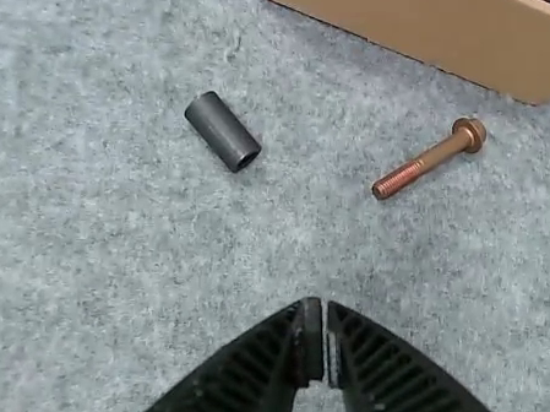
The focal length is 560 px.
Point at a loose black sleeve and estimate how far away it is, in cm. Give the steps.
Location: (223, 130)
Endpoints: (195, 98), (249, 163)
Size in pixels = √((249 - 195)² + (163 - 98)²) = 85 px
Physical size ≈ 3.7 cm
Distance from the camera = focal length · physical size / size in pixels = 560 · 3.7 / 85 = 24.4 cm
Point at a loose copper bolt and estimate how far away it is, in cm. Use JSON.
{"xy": [430, 161], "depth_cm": 27.5}
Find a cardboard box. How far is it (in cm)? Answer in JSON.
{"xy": [434, 21], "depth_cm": 27.6}
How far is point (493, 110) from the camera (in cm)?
32.3
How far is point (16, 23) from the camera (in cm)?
24.9
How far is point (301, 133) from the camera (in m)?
0.27
